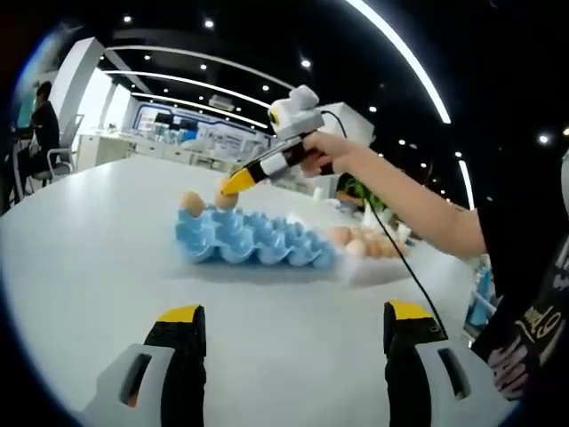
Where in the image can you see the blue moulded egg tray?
(253, 240)

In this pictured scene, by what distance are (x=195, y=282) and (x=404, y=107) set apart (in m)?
3.903

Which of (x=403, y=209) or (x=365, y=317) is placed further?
(x=403, y=209)

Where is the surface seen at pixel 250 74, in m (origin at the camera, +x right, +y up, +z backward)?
(-0.905, 3.213, -3.269)

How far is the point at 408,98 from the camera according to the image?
231.0 cm

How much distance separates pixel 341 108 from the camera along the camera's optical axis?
3.176 metres

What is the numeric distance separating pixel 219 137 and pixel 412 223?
5.617 meters

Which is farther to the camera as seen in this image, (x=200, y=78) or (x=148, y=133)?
(x=148, y=133)

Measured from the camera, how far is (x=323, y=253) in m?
0.266

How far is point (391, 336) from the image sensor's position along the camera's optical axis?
0.069 meters

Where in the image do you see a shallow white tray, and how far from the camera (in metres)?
(378,262), 0.300 metres

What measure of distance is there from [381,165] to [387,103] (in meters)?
3.684

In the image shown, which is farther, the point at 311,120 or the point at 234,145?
the point at 234,145

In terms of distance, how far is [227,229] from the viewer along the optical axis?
0.780 ft

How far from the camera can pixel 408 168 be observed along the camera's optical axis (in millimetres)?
4414

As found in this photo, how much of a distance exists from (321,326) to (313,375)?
0.199ft

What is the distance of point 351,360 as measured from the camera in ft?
0.410

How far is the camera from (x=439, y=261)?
27.08 inches

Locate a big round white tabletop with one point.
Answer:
(107, 267)

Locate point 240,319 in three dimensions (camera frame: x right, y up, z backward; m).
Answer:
(-0.043, -0.087, -0.142)
